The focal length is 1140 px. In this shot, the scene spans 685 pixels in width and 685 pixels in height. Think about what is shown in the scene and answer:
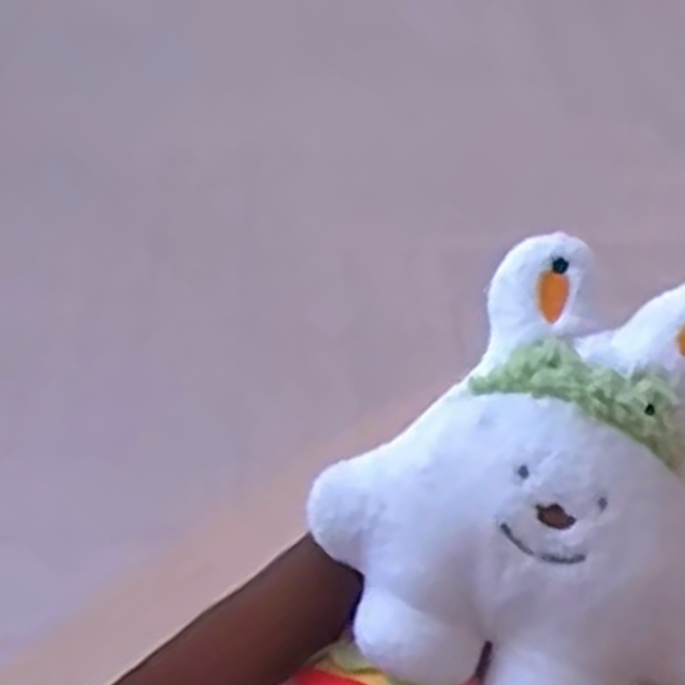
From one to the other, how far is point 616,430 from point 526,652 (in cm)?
11.7

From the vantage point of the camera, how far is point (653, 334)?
56.5 centimetres

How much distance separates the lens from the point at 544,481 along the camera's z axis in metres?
0.531

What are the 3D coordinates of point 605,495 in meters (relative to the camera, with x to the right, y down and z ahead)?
(0.125, 0.073, 0.530)

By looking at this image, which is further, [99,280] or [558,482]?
[99,280]

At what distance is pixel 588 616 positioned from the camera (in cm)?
52.8

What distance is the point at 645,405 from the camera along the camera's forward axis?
0.541 m

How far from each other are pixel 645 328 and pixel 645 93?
97.1cm

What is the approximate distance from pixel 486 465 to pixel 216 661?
16.5 cm

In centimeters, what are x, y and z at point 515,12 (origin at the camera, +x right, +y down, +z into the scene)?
(22.8, -43.2, 149.7)

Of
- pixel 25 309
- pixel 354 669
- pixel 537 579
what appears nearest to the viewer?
pixel 537 579

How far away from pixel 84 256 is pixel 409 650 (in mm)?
723

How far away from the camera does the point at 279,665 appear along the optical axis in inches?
23.59

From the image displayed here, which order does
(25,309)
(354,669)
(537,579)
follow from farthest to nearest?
1. (25,309)
2. (354,669)
3. (537,579)

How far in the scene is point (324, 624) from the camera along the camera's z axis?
0.609 meters

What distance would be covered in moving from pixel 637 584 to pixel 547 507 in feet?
0.185

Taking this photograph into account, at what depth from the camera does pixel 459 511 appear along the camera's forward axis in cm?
53.5

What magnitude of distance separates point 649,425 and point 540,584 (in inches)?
3.65

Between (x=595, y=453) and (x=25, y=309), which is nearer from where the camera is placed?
(x=595, y=453)

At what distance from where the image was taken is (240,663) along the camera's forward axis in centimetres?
57.4

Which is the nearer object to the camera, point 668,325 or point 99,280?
point 668,325

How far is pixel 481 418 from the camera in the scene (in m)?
0.549

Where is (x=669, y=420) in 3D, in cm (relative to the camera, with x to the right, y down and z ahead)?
(16.0, 3.8, 54.6)
